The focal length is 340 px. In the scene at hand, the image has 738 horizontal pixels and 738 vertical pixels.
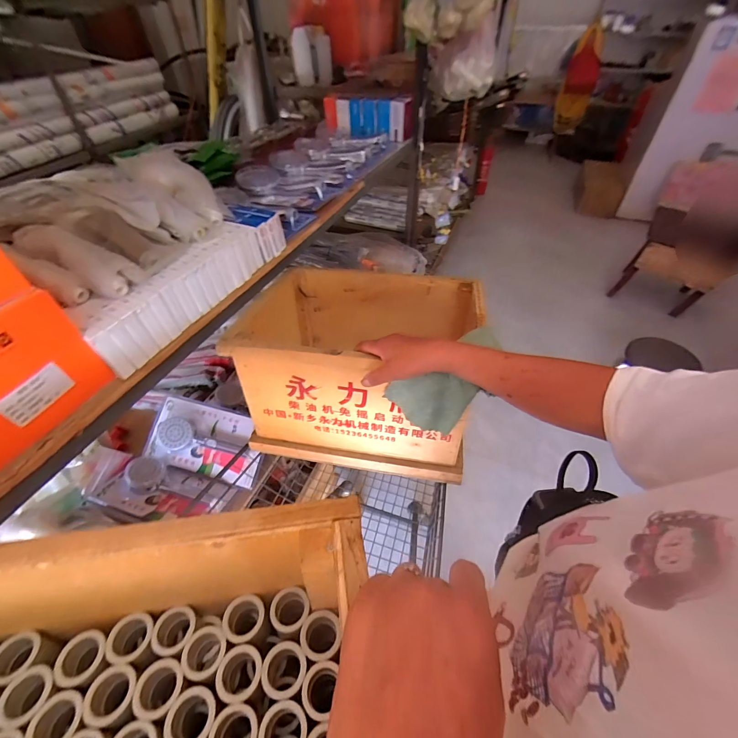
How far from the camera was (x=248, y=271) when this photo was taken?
0.624 meters

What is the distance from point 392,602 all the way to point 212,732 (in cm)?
17.5

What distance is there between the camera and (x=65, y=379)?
15.82 inches

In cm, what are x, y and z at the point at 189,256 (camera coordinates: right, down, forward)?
(-28.1, -17.5, 53.9)

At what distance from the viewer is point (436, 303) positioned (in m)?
0.732

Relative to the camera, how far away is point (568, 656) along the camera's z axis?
21.5 centimetres

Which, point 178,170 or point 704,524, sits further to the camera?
point 178,170

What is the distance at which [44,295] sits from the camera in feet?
1.199

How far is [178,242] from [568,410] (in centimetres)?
60.7

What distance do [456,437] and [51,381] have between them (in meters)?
0.546

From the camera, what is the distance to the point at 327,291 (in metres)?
0.765

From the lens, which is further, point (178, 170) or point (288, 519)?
point (178, 170)

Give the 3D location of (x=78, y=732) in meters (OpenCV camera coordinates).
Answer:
(-0.191, 0.239, 0.227)

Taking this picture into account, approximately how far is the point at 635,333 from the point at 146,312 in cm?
254.2

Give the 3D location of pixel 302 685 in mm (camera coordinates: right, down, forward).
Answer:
(-48, 225, 245)

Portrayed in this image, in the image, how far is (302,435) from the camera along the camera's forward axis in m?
0.638

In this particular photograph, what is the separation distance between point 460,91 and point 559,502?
1.268 m

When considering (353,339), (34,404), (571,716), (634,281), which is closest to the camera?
(571,716)

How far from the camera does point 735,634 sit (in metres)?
0.151

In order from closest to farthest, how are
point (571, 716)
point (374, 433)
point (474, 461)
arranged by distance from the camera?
point (571, 716) < point (374, 433) < point (474, 461)

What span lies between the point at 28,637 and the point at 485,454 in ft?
4.742

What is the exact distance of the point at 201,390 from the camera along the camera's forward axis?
1058 millimetres

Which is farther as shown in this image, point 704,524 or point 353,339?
point 353,339
